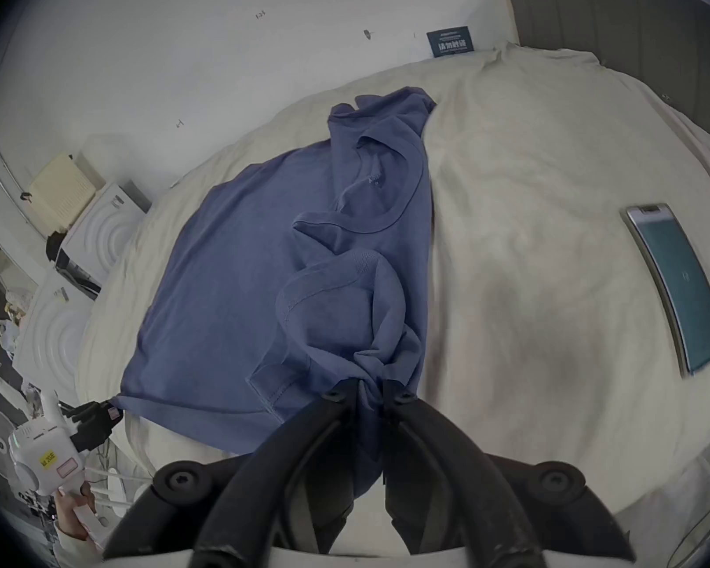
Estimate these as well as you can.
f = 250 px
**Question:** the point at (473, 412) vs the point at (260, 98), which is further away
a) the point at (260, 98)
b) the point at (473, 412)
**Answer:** a)

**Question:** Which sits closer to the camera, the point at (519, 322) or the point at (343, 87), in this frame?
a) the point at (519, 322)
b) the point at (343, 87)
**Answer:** a)

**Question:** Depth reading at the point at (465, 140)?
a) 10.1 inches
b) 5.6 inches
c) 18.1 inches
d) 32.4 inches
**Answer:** a)

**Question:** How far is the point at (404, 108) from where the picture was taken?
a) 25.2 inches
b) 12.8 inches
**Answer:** b)

